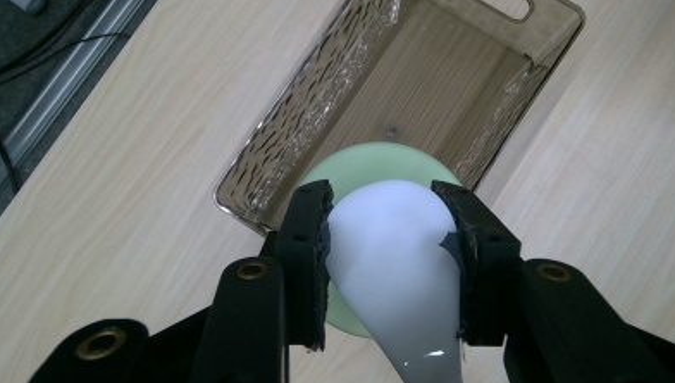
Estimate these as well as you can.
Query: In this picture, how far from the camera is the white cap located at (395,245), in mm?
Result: 89 millimetres.
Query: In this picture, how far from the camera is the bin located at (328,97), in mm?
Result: 345 millimetres.
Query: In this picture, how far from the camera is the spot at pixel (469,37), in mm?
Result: 341 millimetres.
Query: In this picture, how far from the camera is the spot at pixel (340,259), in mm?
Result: 92 millimetres.
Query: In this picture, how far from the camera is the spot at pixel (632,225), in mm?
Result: 315 millimetres.
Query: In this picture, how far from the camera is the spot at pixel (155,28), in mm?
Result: 372 millimetres.
